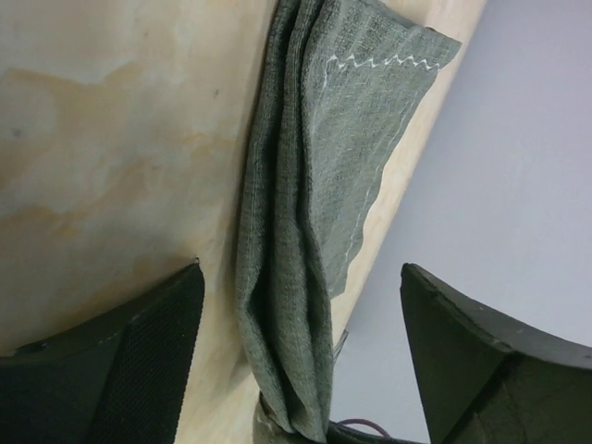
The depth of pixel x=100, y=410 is 7.3 cm.
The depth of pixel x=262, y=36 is 12.7 cm.
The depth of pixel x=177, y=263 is 13.7 cm.
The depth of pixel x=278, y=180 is 14.5 cm.
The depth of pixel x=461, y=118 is 69.2 cm.
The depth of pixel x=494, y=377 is 7.4 cm.
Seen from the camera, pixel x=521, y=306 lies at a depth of 67.3 cm.
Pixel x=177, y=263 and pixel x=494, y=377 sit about 10.2 cm from each other.
